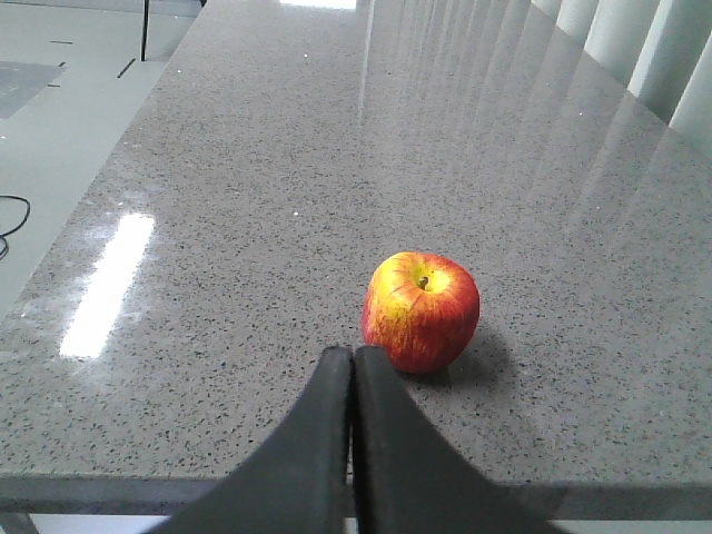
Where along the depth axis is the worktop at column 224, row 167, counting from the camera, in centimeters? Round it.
About 54 cm.
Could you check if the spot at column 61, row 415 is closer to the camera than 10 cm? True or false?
False
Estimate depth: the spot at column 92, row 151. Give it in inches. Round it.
It's 89 in away.
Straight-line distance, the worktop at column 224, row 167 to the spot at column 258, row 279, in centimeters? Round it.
Best guess: 17 cm.
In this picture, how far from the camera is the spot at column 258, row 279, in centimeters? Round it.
About 41 cm from the camera.
